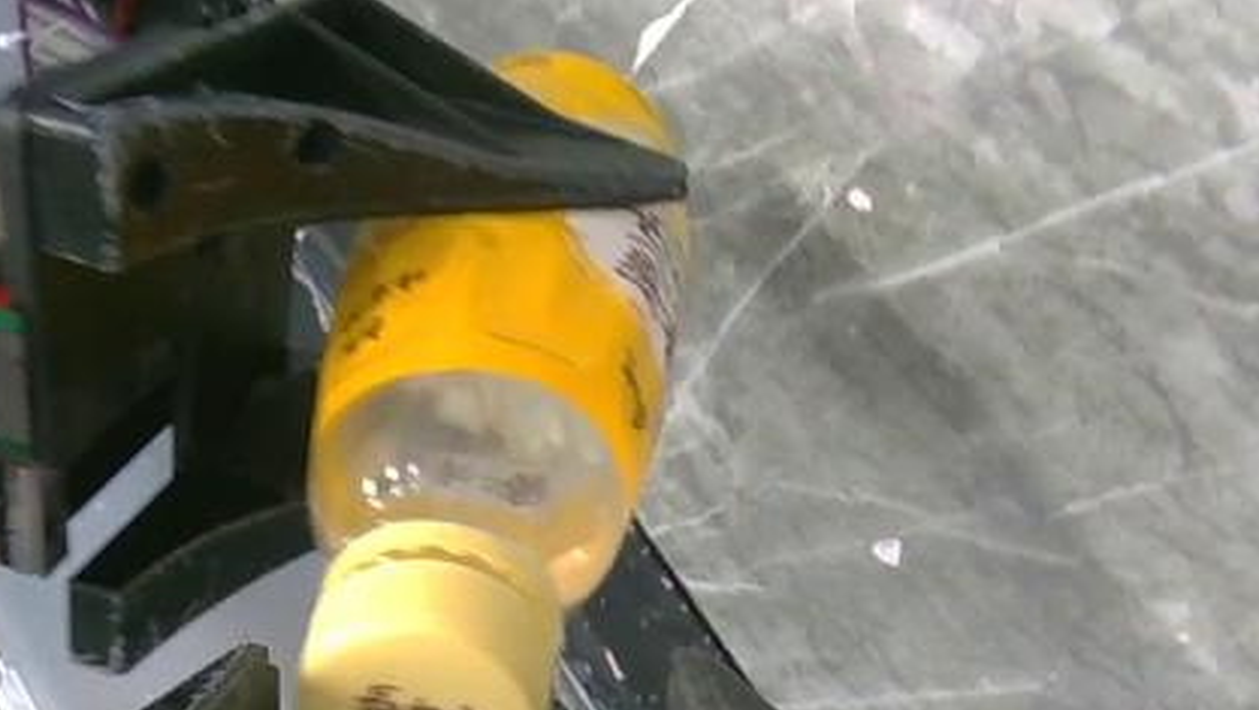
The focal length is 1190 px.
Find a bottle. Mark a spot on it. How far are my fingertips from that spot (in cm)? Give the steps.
Where the fingertips would meet: pixel (471, 668), depth ≈ 14.9 cm
Bottle: pixel (502, 342), depth ≈ 17.2 cm
Ahead = object depth - fingertip depth = 17.2 - 14.9 = 2.3 cm
Right of the fingertips ≈ 0.4 cm
Down from the fingertips ≈ -4.4 cm
Straight-line distance = √(ahead² + right² + down²) = √(2.3² + 0.4² + (-4.4)²) = 5.0 cm
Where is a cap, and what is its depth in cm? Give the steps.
Location: (436, 623)
Edge pixels: (305, 649), (550, 681)
Span in pixels = √((550 - 305)² + (681 - 649)²) = 247 px
Physical span ≈ 2.8 cm
Depth = focal length · physical span / span in pixels = 1190 · 2.8 / 247 = 13.5 cm
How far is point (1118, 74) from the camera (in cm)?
29.5
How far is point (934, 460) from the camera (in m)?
0.351
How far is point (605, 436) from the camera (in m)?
0.170
